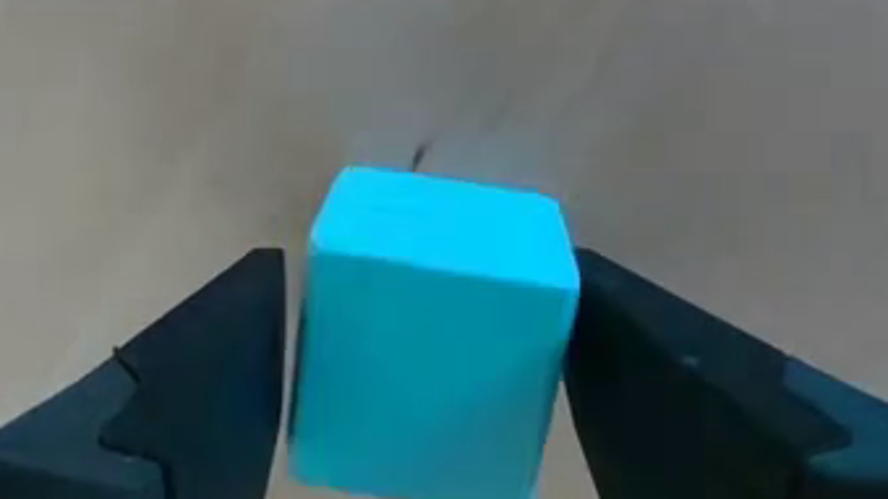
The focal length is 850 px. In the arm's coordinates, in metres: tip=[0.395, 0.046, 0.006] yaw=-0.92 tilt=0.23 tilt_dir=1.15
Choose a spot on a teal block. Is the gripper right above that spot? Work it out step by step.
Teal block: at (427, 335)
Where the gripper would land: (415, 298)
Gap right in the picture: about 0.002 m
Gap up in the picture: about 0.001 m
Picture right, in the arm's axes = (cos(yaw), sin(yaw)) = (cos(-0.92), sin(-0.92)) = (0.606, -0.796)
Picture up, in the arm's axes = (-sin(yaw), cos(yaw)) = (0.796, 0.606)
Move = gap right * picture right + gap up * picture up = 0.002 * (0.606, -0.796) + 0.001 * (0.796, 0.606) = (0.002, -0.001) m
Target = tip + move = (0.395, 0.046) + (0.002, -0.001) = (0.397, 0.045) m
Distance to move = sqrt(0.002^2 + (-0.001)^2) = 0.002 m
Lined up (within 0.02 m)? 0.002 < 0.02, so yes
